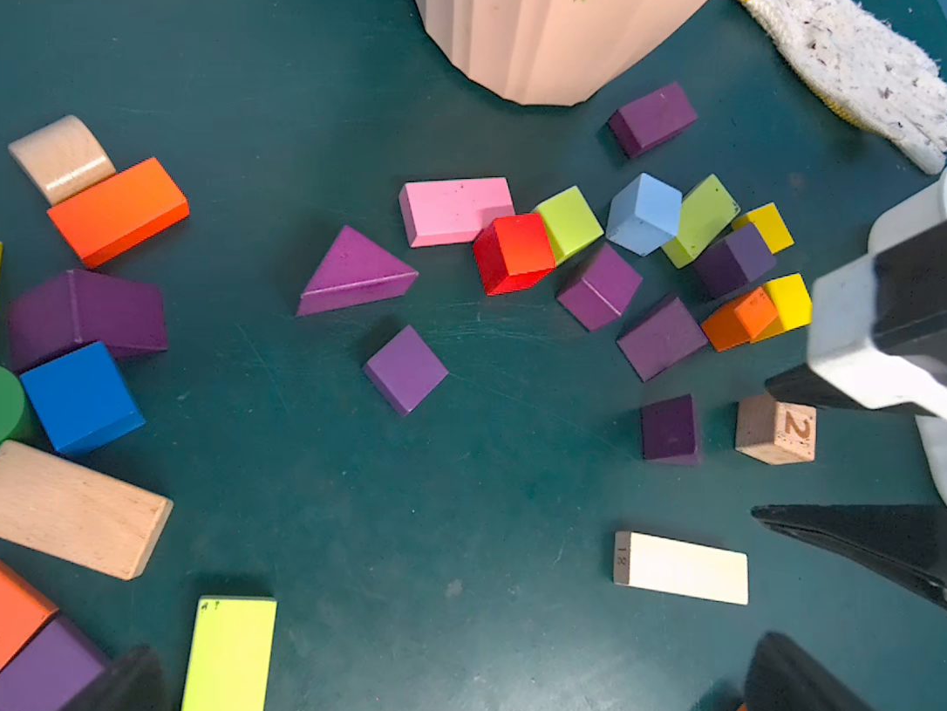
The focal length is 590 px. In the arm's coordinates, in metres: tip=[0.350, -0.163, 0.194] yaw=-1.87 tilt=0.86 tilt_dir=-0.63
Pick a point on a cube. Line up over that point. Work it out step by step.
Cube: pixel (405, 369)
Spot straight below the gripper: (309, 581)
Error right in the image ~ 0.036 m
Error up in the image ~ 0.086 m
Image right, in the arm's axes = (cos(yaw), sin(yaw)) = (cos(-1.87), sin(-1.87)) = (-0.295, -0.956)
Image up, in the arm's axes = (-sin(yaw), cos(yaw)) = (0.956, -0.295)
Move = error right * image right + error up * image up = 0.036 * (-0.295, -0.956) + 0.086 * (0.956, -0.295) = (0.072, -0.060) m
New position = tip + move = (0.350, -0.163) + (0.072, -0.060) = (0.422, -0.223) m
Length of the move = sqrt(0.072**2 + (-0.060)**2) = 0.094 m
Lined up already (within 0.02 m)? 0.094 >= 0.02, so no
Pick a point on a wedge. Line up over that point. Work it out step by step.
Wedge: pixel (357, 275)
Spot straight below the gripper: (309, 581)
Error right in the image ~ 0.008 m
Error up in the image ~ 0.122 m
Image right, in the arm's axes = (cos(yaw), sin(yaw)) = (cos(-1.87), sin(-1.87)) = (-0.295, -0.956)
Image up, in the arm's axes = (-sin(yaw), cos(yaw)) = (0.956, -0.295)
Move = error right * image right + error up * image up = 0.008 * (-0.295, -0.956) + 0.122 * (0.956, -0.295) = (0.114, -0.044) m
New position = tip + move = (0.350, -0.163) + (0.114, -0.044) = (0.464, -0.207) m
Length of the move = sqrt(0.114**2 + (-0.044)**2) = 0.122 m
Lined up already (within 0.02 m)? 0.122 >= 0.02, so no
